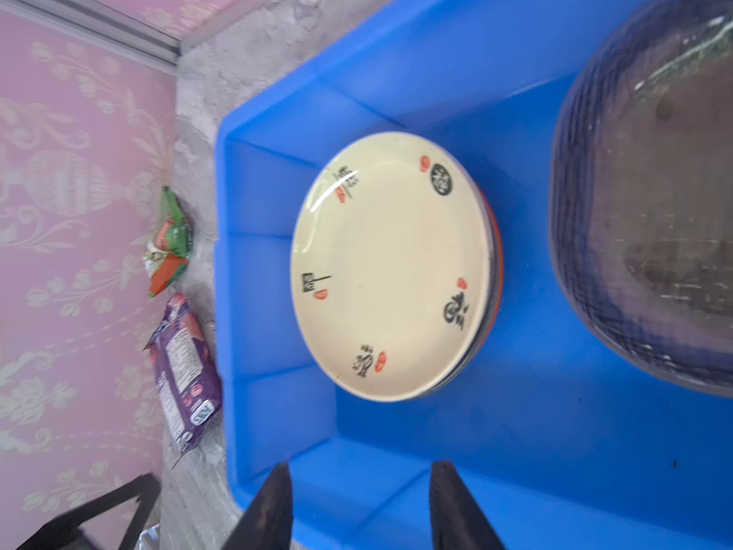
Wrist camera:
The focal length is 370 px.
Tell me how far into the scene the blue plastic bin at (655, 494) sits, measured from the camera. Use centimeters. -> Somewhere near 17.5 cm.
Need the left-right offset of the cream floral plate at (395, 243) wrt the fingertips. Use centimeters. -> Maybe 2.7 cm to the right.
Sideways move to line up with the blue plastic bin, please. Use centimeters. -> Best guess: 14.1 cm to the right.
